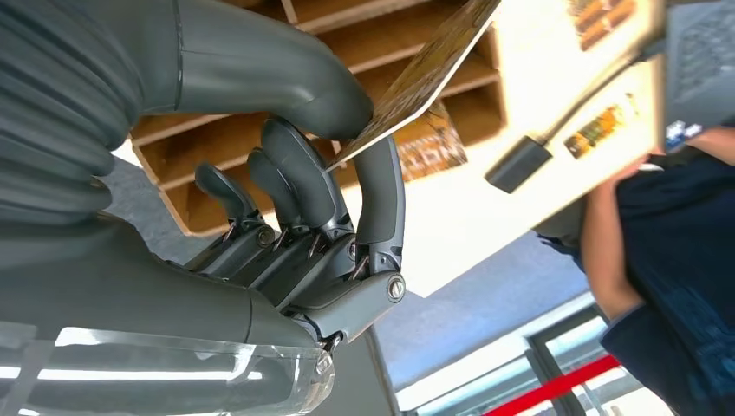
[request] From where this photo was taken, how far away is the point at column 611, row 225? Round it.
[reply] Roughly 31 inches.
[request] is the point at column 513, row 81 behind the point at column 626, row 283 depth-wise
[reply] No
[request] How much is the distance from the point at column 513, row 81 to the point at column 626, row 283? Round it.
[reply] 24 inches
